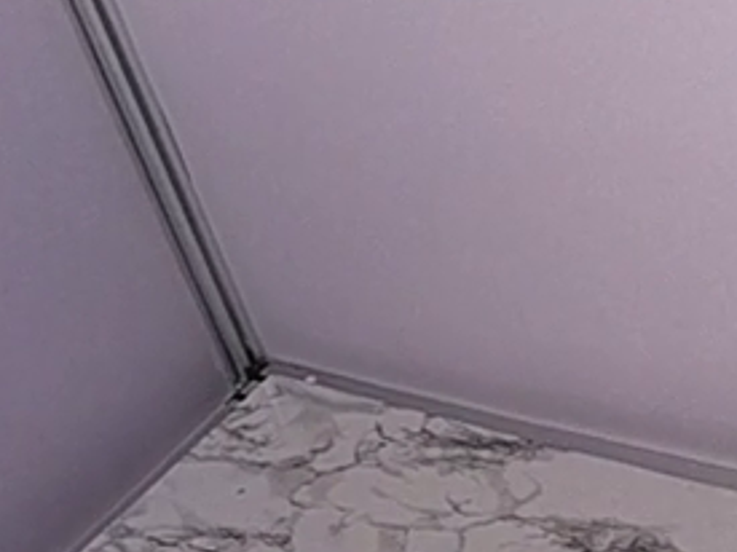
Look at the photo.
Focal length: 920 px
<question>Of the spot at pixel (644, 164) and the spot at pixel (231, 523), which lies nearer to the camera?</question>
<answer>The spot at pixel (644, 164)</answer>
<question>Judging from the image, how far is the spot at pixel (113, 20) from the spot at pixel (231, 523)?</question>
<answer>43.7 centimeters</answer>
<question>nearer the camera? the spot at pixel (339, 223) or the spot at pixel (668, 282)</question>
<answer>The spot at pixel (668, 282)</answer>
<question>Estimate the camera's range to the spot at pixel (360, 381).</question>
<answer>81.0 centimeters</answer>
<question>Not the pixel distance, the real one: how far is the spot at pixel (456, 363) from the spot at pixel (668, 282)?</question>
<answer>21.8 centimeters</answer>
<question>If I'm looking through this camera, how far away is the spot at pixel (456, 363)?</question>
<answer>74.5 centimeters</answer>
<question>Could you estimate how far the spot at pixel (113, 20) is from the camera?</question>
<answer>76.1 centimeters</answer>
